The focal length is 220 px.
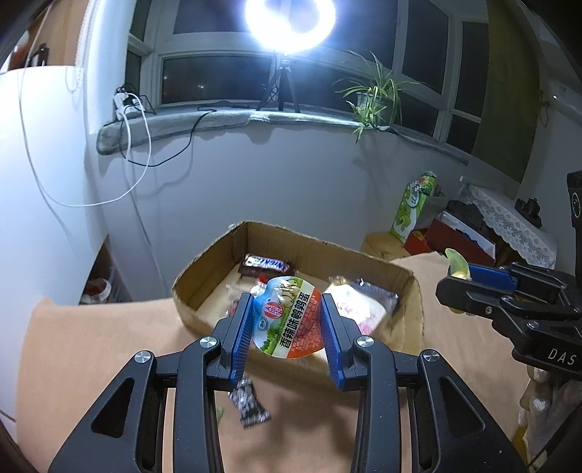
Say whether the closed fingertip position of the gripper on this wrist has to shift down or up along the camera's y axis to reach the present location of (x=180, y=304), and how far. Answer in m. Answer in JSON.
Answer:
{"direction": "down", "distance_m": 0.025}

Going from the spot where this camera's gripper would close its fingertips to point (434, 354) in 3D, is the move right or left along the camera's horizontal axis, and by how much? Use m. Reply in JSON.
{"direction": "right", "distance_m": 0.055}

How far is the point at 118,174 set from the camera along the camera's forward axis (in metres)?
0.464

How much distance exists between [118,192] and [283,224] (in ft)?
1.761

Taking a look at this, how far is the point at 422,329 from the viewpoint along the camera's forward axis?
18.9 centimetres

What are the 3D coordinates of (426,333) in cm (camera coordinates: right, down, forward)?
(20.0, 13.1, 25.4)

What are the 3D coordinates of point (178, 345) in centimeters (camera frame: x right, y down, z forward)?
(-12.2, 11.7, 21.2)

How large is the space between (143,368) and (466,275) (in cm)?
17.3

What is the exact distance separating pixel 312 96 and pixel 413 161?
812mm

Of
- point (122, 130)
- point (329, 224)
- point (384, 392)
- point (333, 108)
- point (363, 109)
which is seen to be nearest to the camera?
point (384, 392)

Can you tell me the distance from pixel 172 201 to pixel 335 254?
0.495 m

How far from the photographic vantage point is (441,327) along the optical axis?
0.262 metres

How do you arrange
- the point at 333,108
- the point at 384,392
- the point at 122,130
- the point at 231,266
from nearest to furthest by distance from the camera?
the point at 384,392, the point at 231,266, the point at 122,130, the point at 333,108

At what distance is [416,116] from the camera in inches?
56.51

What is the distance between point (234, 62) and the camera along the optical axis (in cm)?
93.9

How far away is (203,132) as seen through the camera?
494 millimetres

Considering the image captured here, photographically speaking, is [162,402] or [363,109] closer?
[162,402]

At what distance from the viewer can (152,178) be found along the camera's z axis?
20.23 inches

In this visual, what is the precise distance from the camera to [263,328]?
4.12 inches

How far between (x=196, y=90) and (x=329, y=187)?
0.985 m

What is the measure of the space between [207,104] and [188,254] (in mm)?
867

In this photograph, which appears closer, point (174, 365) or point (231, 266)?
point (174, 365)

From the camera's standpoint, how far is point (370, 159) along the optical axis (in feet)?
2.263

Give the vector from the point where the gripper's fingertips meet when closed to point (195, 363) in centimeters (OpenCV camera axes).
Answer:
(-3.1, 0.7, -6.7)

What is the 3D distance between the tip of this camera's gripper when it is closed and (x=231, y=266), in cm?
20.3

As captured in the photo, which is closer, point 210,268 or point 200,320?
point 200,320

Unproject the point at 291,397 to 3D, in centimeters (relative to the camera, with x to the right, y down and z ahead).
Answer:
(0.5, 15.7, 18.5)
